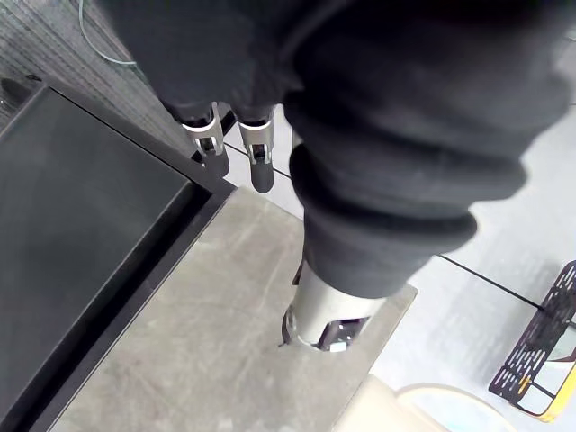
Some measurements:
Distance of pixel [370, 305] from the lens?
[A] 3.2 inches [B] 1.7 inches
[A]

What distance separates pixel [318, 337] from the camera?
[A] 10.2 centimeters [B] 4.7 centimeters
[A]

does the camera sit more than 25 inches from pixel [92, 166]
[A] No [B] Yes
[A]

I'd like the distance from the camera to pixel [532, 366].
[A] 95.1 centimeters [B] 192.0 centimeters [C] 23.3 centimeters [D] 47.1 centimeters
[D]

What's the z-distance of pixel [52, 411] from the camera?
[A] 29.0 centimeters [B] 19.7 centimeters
[B]

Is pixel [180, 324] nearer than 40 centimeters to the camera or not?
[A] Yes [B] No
[A]

